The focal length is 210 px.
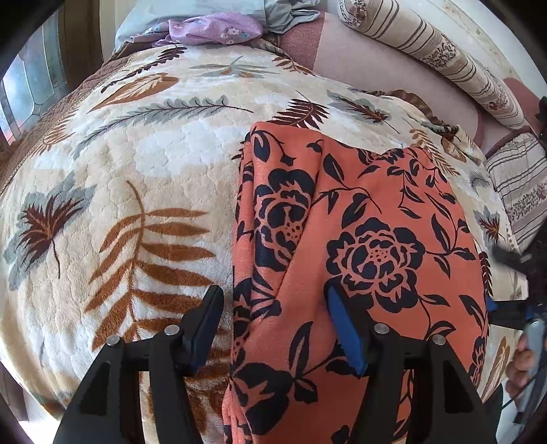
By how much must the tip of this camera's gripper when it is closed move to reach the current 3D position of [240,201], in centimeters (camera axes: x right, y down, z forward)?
(-2.2, -5.7, 0.8)

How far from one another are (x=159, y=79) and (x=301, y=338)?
0.425 metres

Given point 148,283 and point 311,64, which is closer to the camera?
point 148,283

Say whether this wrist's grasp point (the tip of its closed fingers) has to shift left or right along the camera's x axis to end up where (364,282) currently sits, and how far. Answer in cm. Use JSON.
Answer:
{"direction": "right", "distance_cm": 5.3}

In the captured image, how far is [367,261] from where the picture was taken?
0.383 ft

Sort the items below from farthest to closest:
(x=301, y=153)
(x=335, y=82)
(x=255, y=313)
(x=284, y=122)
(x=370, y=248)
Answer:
(x=335, y=82) > (x=284, y=122) > (x=301, y=153) > (x=370, y=248) > (x=255, y=313)

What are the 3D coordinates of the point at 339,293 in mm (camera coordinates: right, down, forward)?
(32, 29, 95)

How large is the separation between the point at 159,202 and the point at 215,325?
10.7cm

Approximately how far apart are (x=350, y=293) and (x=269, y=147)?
0.359 ft

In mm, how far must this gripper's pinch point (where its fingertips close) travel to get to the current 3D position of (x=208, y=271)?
44

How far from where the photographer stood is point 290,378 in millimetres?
79

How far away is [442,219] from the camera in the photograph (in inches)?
5.72

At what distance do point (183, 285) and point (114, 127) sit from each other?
23.3cm

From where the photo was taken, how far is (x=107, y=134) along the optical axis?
0.177 m

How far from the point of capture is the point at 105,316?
9.6cm

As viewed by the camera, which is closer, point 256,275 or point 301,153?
point 256,275

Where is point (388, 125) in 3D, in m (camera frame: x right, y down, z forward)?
(0.219, -0.206, 0.316)

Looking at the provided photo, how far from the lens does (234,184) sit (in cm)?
17.4

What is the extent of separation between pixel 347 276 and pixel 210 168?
5.70 inches

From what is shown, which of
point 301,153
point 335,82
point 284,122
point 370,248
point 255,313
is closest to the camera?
point 255,313

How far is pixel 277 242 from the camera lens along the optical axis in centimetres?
11.0

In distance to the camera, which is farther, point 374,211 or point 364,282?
point 374,211

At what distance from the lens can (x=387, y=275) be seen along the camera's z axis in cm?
11.3

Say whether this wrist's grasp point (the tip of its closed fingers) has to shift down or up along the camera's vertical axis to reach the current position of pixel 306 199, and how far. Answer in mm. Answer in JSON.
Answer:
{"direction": "up", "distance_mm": 56}

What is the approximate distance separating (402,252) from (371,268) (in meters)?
0.030

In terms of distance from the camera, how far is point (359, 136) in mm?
261

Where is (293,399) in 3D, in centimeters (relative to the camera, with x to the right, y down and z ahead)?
(0.9, 7.6, 7.4)
